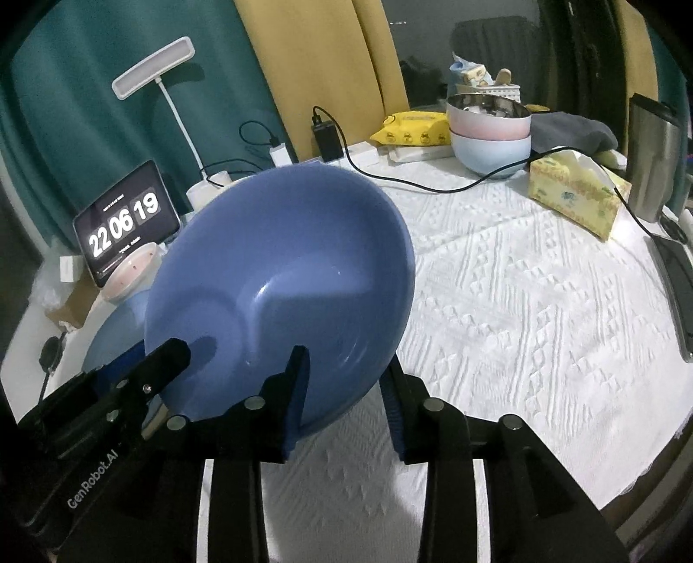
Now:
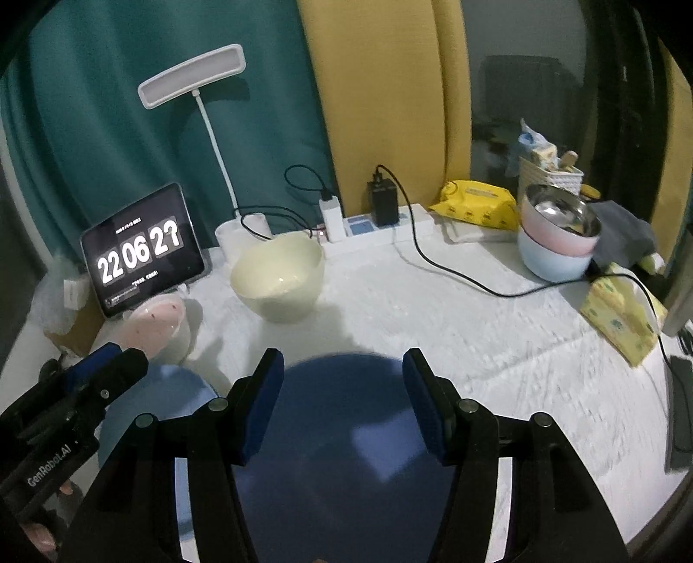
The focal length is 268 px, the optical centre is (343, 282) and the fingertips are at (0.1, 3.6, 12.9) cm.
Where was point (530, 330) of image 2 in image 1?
[472, 214]
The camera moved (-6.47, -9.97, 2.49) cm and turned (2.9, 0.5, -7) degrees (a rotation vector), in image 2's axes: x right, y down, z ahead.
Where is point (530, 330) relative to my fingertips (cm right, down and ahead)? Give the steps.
Same point in image 1: (472, 214)
Lens distortion: too large to triangulate
Estimated depth ≈ 24.9 cm
Right of the camera ≈ 21.5 cm
Down from the camera ≈ 5.5 cm
Offset = (right, down, depth) - fingertips = (21.5, 5.5, 24.9) - (0.1, 3.6, 12.9) = (21.4, 1.9, 12.0) cm
Between the fingers? no
